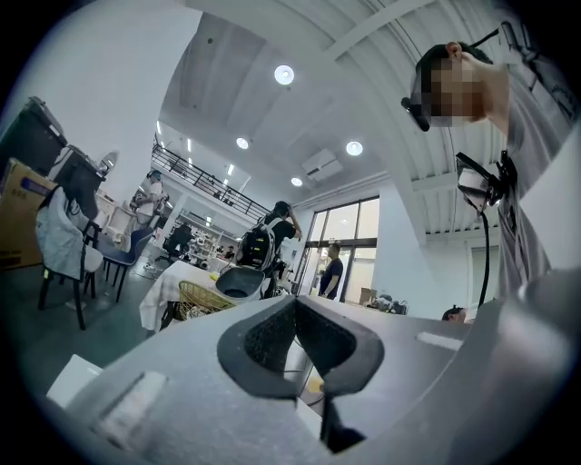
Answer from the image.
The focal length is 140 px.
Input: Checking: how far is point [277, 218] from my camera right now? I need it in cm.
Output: 136.1
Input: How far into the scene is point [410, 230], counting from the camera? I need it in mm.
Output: 2959
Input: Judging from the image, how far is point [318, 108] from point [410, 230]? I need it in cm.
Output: 457.7
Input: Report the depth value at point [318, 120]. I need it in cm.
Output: 391.0
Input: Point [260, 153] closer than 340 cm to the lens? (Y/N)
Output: N
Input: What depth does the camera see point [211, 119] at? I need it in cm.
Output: 461.6
